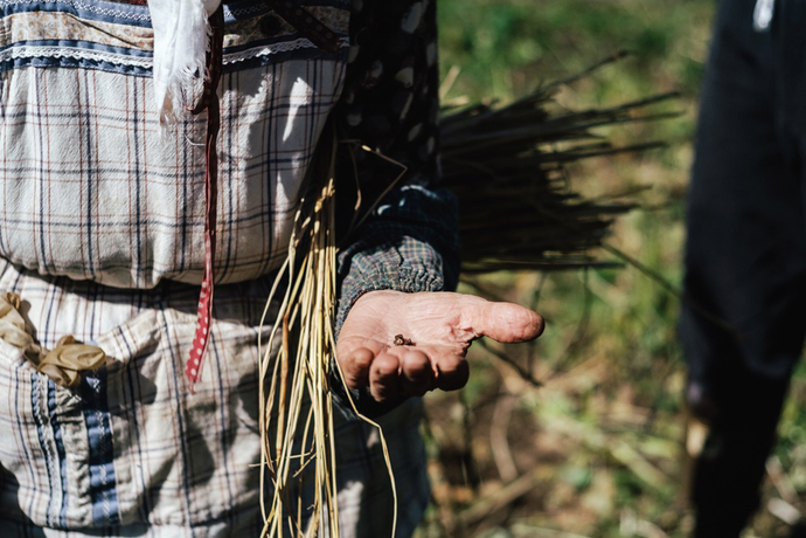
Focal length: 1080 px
Euclidean the bundle of sticks at column 532, row 179–the point at column 703, row 422: 690mm
nearest to cam (the red ribbon|the point at column 703, row 422): The red ribbon
the bundle of sticks at column 532, row 179 depth estimate: 1211mm
